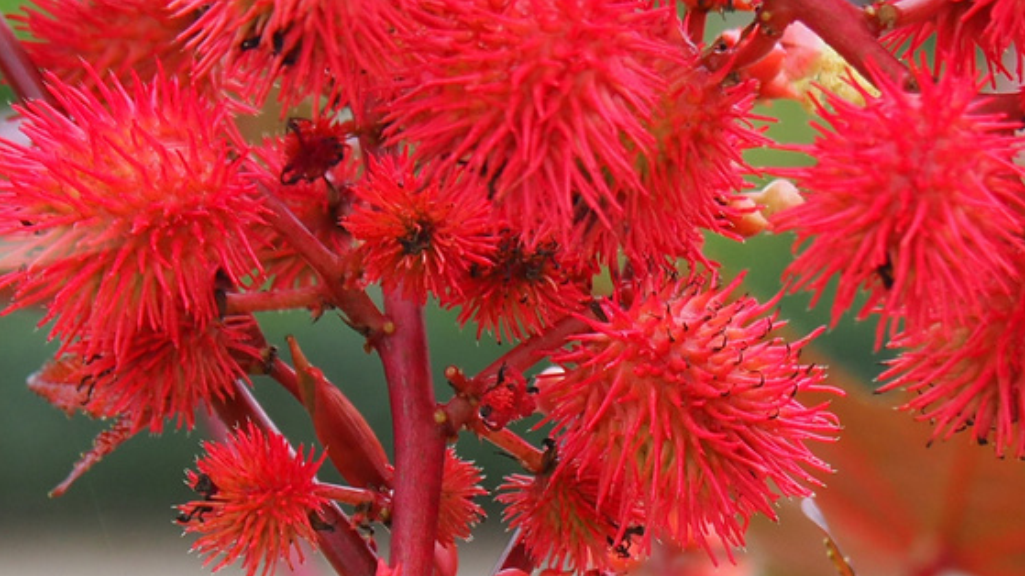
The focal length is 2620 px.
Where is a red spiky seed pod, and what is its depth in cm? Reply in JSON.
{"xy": [688, 413], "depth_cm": 27.2}
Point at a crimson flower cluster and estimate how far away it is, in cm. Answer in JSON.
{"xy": [600, 43], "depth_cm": 26.1}
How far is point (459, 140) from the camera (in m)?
0.266
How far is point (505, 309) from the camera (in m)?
0.282
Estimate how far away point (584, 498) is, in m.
0.283
